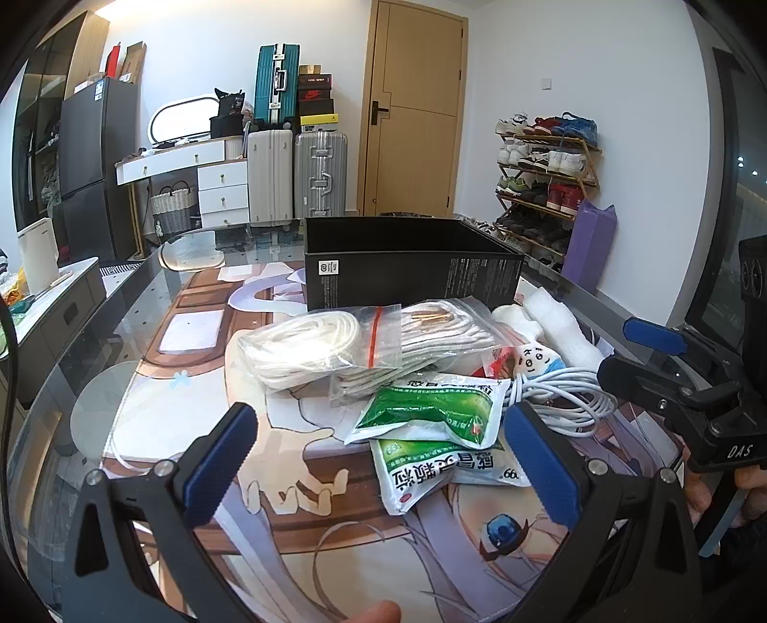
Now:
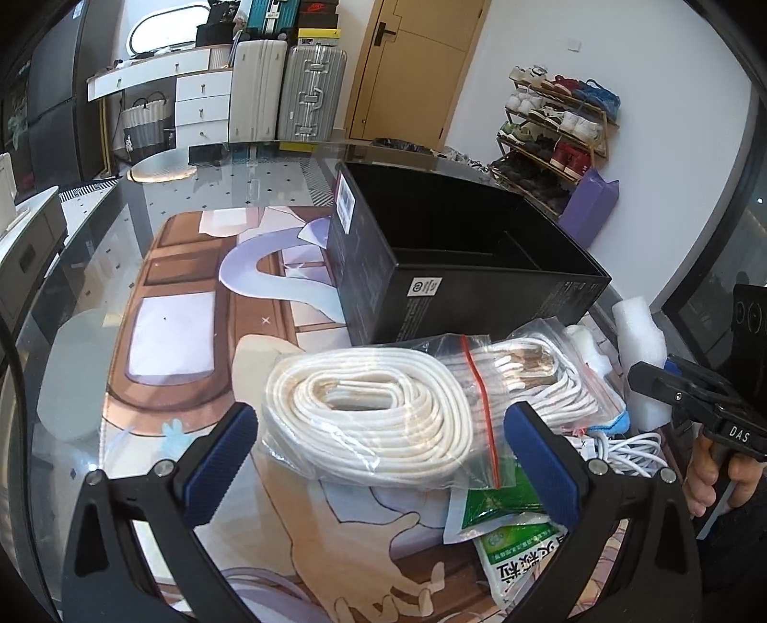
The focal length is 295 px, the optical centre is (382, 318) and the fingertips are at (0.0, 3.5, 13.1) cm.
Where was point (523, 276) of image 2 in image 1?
[419, 256]
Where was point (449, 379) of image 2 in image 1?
[348, 318]
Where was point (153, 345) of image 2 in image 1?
[178, 336]
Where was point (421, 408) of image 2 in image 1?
[324, 330]
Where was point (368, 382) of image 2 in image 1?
[299, 326]
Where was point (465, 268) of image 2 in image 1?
[361, 253]
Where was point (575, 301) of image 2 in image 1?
[489, 280]
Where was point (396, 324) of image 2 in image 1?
[321, 299]
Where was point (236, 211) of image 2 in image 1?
[245, 266]
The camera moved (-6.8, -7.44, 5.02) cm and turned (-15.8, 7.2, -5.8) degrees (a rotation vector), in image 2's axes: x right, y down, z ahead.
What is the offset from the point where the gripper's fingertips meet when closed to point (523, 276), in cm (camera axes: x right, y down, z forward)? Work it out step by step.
Match in image 1: (419, 256)
Lens distortion: too large to triangulate
Depth by eye ≈ 13.4 cm
Right of the camera ≈ 7.1 cm
Down from the camera ≈ -2.1 cm
Offset = (right, down, depth) - fingertips = (7.1, -2.1, 13.4) - (0.0, 3.5, 13.1) = (7.1, -5.6, 0.3) cm
Between the fingers? no
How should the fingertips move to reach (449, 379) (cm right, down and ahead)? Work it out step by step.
Match in image 1: (348, 318)
Lens distortion: small
Corrected for the turn = (348, 318) rotated by (15.8, -7.2, 5.8) degrees = (312, 228)
Shift in y = 228 - 379 = -151 px
Pixels from centre = 228 - 318 = -90 px
Depth = (focal length * move down - pixels from centre * move ahead) / shift = (295 * (-7.44) - (-90) * 5.02) / (-151) = (-2194.8 - (-451.8)) / (-151) = -1743 / (-151) = 11.5 cm
Right of the camera = (x - centre x) * depth / focal length = (449 - 382) * 11.5 / 295 = 2.6 cm
Down from the camera = (y - centre y) * depth / focal length = (379 - 318) * 11.5 / 295 = 2.4 cm
Offset = (right, down, depth) - fingertips = (2.6, 2.4, 11.5) - (0.0, 3.5, 13.1) = (2.6, -1.1, -1.6) cm
Between the fingers? maybe
